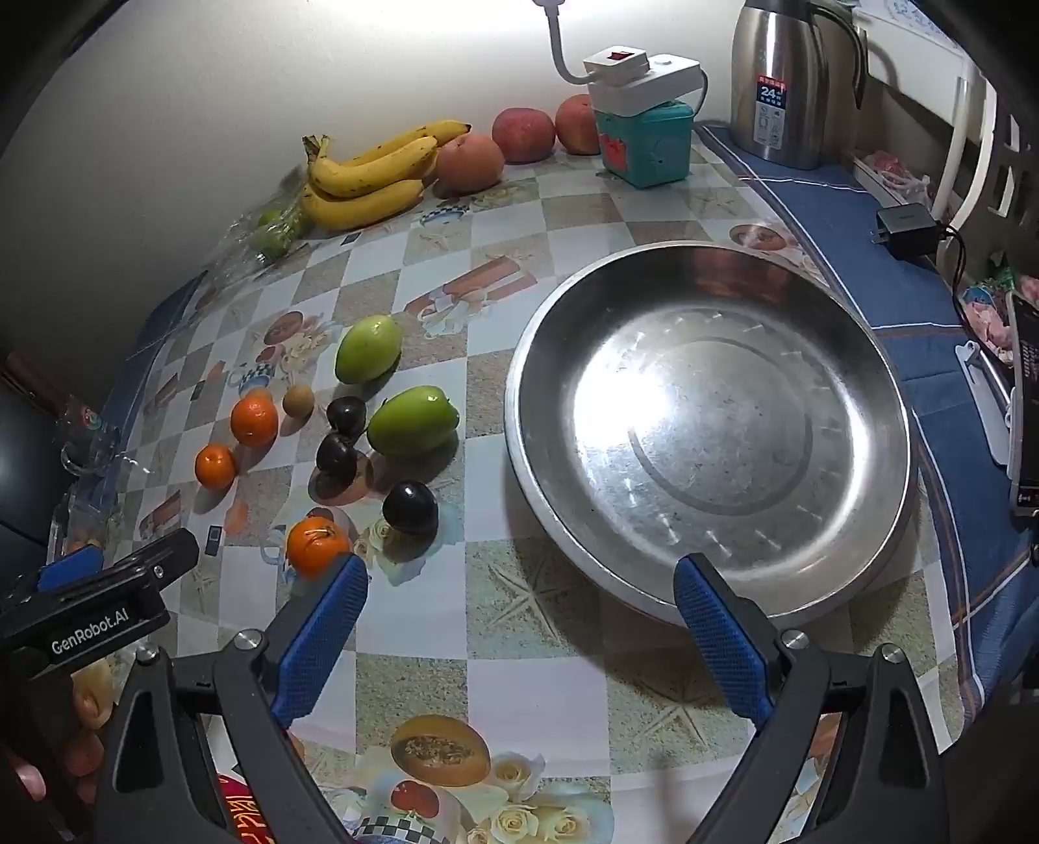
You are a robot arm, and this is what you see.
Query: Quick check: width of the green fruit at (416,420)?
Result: 3.6 cm
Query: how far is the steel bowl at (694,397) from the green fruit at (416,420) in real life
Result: 15.8 cm
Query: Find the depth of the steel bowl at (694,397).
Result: 21.4 cm
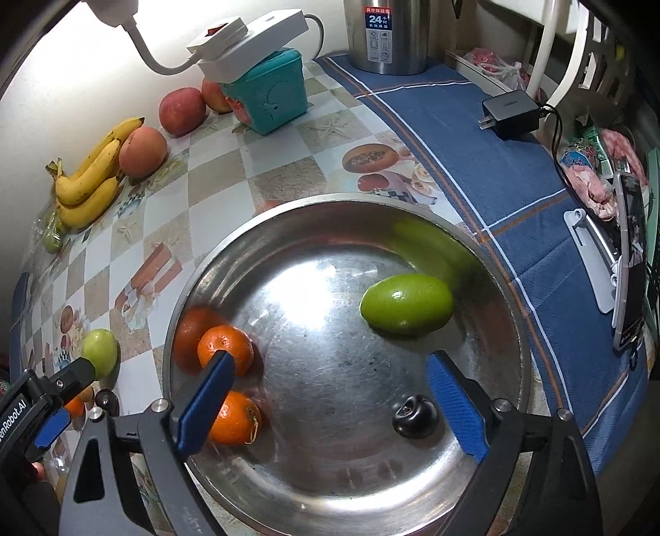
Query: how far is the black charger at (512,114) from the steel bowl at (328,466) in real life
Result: 37.3 cm
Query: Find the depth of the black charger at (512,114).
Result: 17.7 cm
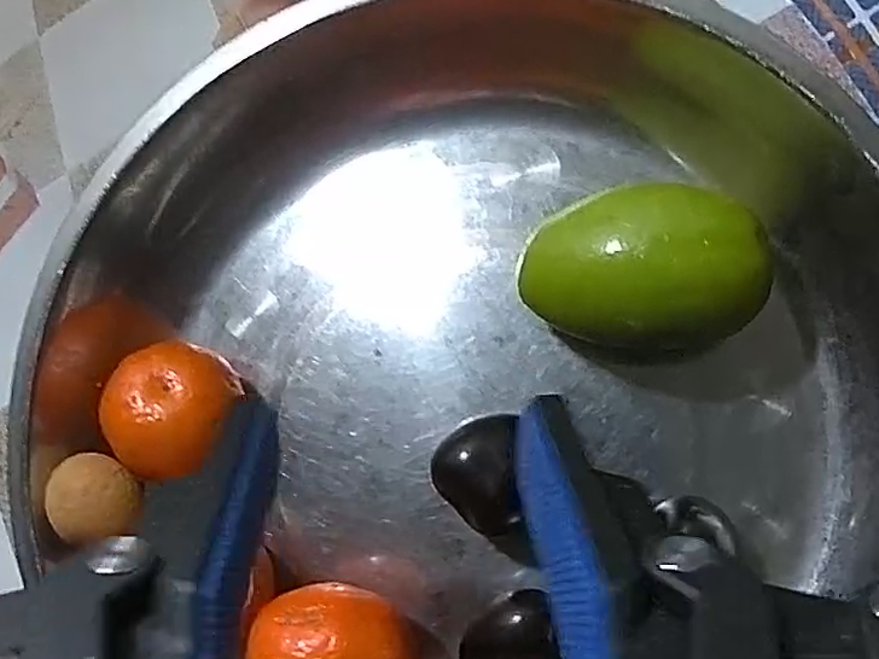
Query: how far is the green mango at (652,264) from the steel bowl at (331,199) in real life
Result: 9.1 cm
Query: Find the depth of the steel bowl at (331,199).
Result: 20.1 cm
